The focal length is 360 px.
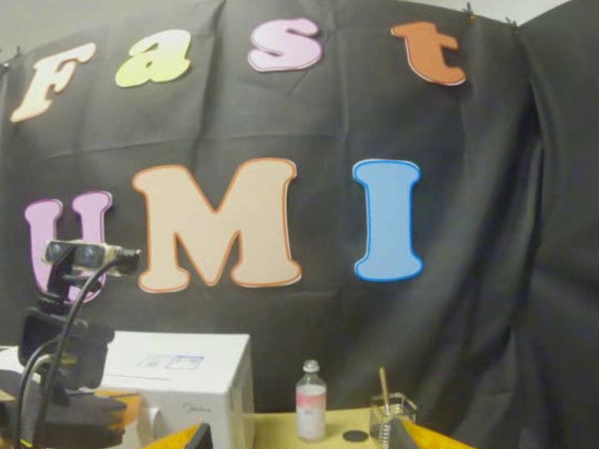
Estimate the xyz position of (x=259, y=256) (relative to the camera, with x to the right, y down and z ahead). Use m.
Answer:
(-0.087, 0.077, 0.741)

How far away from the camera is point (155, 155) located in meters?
0.784

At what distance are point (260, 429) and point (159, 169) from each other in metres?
0.705

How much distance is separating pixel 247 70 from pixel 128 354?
81.6cm

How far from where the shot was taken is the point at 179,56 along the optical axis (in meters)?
0.845

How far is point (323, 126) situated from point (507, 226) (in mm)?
534

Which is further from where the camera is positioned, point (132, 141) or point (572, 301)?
point (132, 141)

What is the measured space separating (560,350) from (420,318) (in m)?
0.367

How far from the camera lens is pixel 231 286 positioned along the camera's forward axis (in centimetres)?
73.0

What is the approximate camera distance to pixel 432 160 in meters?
0.799

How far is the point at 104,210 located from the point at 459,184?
0.863m

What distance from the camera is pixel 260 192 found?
0.767 metres

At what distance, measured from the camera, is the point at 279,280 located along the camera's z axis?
2.411 ft

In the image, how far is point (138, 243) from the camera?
73.8 centimetres

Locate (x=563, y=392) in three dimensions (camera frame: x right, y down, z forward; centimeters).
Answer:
(62.4, 40.2, 53.6)

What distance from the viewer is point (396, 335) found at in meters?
0.727

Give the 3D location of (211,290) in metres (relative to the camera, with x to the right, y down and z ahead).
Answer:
(-0.193, 0.159, 0.727)

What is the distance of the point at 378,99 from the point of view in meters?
0.823

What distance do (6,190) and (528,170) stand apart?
4.719ft

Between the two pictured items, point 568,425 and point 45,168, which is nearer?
point 568,425
